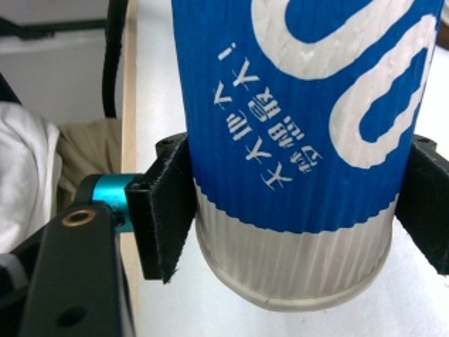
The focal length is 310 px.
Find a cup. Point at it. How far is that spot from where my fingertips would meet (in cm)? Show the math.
Where the fingertips would meet: at (292, 187), depth: about 11.2 cm
Cup: at (300, 126), depth: about 6.6 cm
Ahead = object depth - fingertip depth = 6.6 - 11.2 = -4.6 cm
Right of the fingertips: about -0.2 cm
Down from the fingertips: about -1.6 cm
Distance = sqrt(ahead^2 + right^2 + down^2) = sqrt((-4.6)^2 + (-0.2)^2 + (-1.6)^2) = 4.9 cm
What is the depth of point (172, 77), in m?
0.29
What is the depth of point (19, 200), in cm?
25.7
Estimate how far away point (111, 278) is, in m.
0.05
